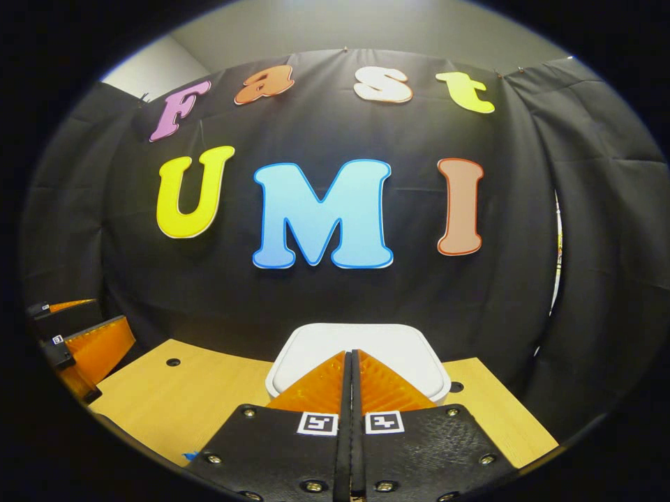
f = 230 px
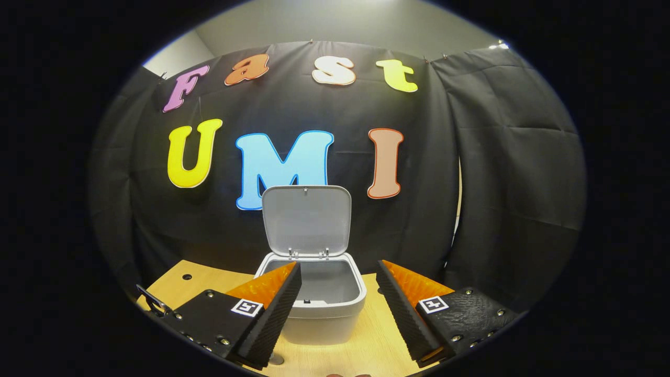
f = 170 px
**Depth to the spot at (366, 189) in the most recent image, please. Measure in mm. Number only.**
599

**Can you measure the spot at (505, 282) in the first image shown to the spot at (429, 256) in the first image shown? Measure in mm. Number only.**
270

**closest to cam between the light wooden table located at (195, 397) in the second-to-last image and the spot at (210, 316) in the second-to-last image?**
light wooden table located at (195, 397) in the second-to-last image

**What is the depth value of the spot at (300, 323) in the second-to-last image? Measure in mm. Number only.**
552

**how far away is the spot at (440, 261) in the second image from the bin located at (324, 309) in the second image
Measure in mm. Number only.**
680

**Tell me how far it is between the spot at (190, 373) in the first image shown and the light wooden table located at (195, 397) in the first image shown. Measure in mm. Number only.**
117

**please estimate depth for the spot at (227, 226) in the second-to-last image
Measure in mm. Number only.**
550

